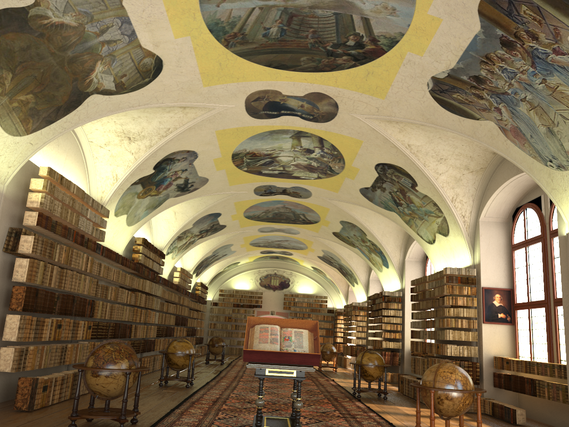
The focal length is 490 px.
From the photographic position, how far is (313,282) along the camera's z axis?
3937 centimetres

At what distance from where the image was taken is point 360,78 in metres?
11.0

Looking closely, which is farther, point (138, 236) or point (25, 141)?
point (138, 236)

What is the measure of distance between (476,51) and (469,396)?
597 cm

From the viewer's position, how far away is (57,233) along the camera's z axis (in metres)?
10.8

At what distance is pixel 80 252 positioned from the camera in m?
12.0

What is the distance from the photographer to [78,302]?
12.1 m

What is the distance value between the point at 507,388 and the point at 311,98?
8.81 m

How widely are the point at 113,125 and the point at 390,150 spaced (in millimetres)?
7526

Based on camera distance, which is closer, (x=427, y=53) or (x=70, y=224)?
(x=427, y=53)

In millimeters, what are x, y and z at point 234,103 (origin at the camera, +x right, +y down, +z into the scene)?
(-1281, -3046, 12549)

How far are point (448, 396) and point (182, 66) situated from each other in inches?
323

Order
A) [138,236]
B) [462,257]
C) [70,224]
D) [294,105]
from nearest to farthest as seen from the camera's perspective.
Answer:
[70,224] → [294,105] → [462,257] → [138,236]

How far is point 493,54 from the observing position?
8592 mm

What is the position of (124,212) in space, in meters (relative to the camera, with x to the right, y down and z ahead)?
(-5.09, -0.36, 15.64)

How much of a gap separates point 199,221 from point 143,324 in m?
5.10

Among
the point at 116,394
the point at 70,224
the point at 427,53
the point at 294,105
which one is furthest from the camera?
the point at 294,105

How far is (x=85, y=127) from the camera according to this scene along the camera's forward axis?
12720 millimetres

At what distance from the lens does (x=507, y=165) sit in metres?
12.7

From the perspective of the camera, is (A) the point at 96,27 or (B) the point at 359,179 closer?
(A) the point at 96,27

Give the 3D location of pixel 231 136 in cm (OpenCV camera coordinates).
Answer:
(-155, -256, 1455)

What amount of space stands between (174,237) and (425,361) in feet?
39.5

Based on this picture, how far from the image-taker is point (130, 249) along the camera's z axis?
18.5 m
